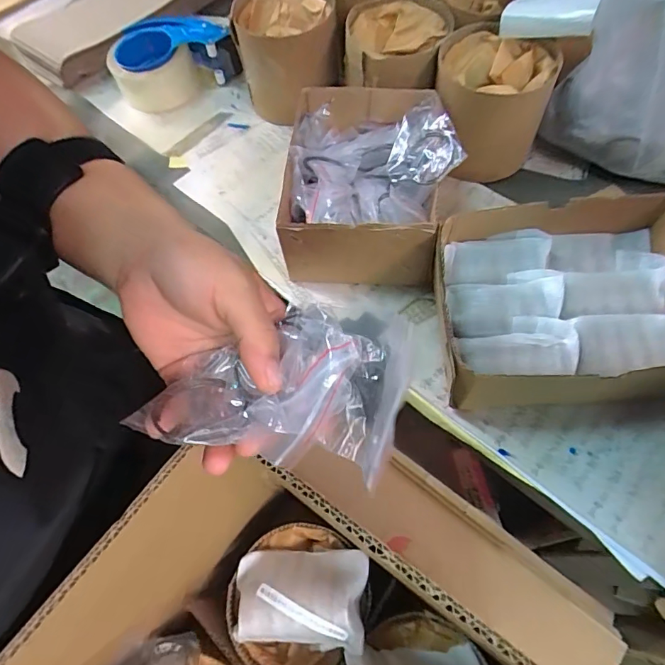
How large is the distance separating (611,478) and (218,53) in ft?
2.156

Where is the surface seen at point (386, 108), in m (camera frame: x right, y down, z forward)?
(0.057, -0.237, 0.488)

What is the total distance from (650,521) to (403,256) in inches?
11.60

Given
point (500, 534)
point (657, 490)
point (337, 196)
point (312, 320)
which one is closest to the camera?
point (312, 320)

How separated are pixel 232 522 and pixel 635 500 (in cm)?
33.9

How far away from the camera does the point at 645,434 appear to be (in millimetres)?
388

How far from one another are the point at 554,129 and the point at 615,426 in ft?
1.090

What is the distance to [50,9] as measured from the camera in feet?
2.491

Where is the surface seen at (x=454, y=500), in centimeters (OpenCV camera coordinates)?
(14.5, 20.0, 54.6)

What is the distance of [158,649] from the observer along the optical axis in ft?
1.193

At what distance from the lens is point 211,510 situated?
37.6cm

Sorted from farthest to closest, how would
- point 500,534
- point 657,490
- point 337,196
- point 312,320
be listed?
point 500,534 > point 337,196 > point 657,490 > point 312,320

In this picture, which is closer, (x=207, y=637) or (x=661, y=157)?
(x=207, y=637)

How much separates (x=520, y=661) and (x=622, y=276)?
32.8 cm

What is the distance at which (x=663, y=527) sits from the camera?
0.359 m

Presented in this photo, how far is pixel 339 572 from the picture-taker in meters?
0.383

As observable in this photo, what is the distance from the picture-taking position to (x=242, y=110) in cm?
61.8

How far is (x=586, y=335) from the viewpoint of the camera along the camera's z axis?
15.41 inches

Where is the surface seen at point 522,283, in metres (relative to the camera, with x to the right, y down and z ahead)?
(0.170, -0.043, 0.411)

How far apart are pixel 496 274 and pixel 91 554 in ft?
1.227

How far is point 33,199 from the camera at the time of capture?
263 mm

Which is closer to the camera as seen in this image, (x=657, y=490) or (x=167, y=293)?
(x=167, y=293)

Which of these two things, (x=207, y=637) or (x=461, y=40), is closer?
(x=207, y=637)
